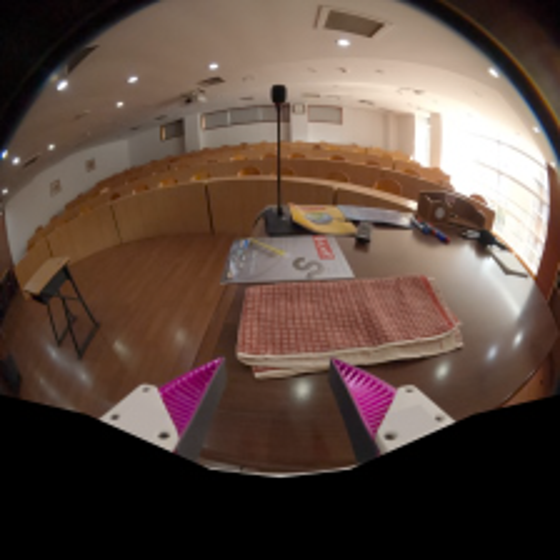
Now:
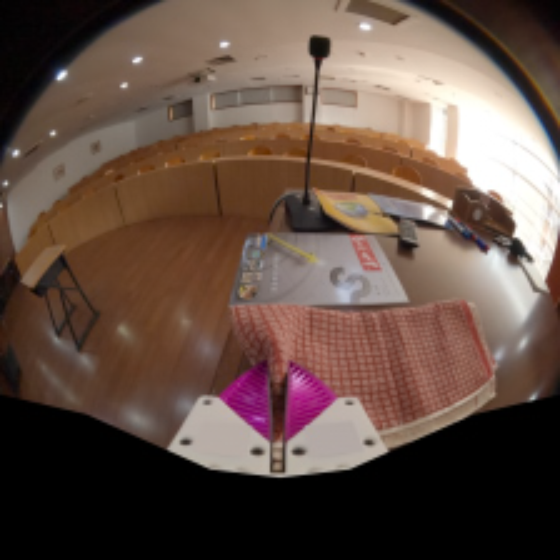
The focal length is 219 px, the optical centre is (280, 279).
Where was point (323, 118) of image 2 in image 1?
[310, 136]
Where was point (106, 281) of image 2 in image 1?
[105, 295]
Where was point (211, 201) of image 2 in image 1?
[203, 220]
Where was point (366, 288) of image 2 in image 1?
[320, 270]
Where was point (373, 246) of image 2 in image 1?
[331, 243]
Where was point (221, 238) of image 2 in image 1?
[213, 255]
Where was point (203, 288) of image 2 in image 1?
[198, 300]
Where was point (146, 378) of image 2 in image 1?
[145, 382]
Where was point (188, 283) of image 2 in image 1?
[184, 296]
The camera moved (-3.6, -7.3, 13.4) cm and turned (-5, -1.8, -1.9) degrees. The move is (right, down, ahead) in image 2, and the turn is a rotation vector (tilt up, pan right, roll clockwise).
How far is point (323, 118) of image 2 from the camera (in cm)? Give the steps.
In image 1: (310, 136)
Lens distortion: too large to triangulate
Depth by eye ~ 549.5 cm
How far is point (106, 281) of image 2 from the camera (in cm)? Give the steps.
In image 1: (105, 295)
Lens distortion: too large to triangulate
Depth by eye ~ 185.2 cm
